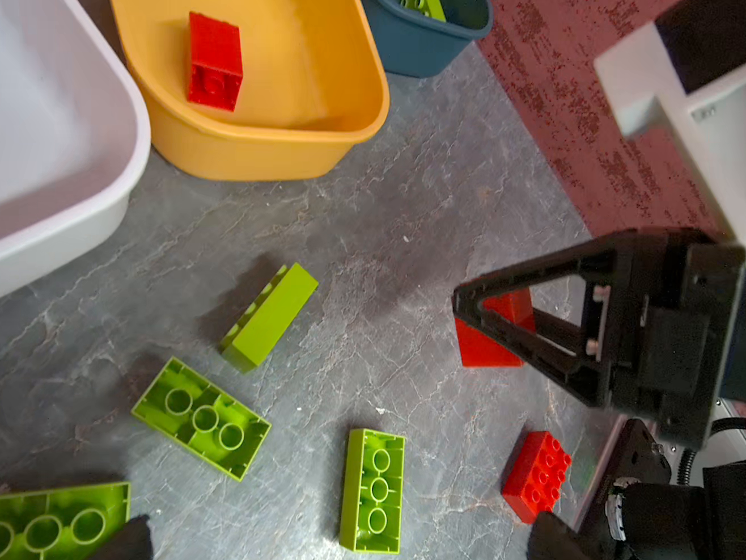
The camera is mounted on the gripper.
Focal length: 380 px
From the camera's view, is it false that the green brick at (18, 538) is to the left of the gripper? no
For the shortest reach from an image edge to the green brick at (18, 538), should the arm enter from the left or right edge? left
